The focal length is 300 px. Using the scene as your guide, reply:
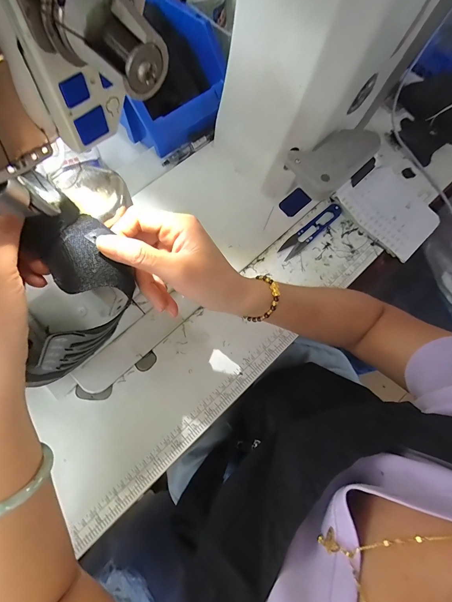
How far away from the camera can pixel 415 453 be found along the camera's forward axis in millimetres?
194

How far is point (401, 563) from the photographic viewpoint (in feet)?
0.510

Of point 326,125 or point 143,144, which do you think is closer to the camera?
point 326,125

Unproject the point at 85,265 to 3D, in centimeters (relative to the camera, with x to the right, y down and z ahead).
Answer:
(-10.0, -2.4, 21.1)

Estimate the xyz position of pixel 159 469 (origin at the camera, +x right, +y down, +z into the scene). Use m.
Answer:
(-0.075, 0.191, 0.327)

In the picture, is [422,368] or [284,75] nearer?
[422,368]

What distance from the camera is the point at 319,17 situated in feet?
0.802

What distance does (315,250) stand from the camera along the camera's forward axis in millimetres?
427

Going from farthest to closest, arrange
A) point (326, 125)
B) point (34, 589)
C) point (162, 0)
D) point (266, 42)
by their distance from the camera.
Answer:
point (162, 0), point (326, 125), point (266, 42), point (34, 589)

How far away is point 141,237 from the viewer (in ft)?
0.792

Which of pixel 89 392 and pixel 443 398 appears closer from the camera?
pixel 443 398

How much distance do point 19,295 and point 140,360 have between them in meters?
0.201

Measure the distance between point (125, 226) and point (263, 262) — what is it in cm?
23.4

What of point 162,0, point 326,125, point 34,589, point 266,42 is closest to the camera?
point 34,589

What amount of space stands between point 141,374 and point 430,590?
304 mm

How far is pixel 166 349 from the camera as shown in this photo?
0.373 metres

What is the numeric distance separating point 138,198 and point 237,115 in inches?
6.60

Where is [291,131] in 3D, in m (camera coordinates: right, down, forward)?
(0.075, -0.194, 0.348)

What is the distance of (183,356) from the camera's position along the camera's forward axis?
14.64 inches

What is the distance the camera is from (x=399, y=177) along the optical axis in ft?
1.520

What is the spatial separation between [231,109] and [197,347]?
306mm

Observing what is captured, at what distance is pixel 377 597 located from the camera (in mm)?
150

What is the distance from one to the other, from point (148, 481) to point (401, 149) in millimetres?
600
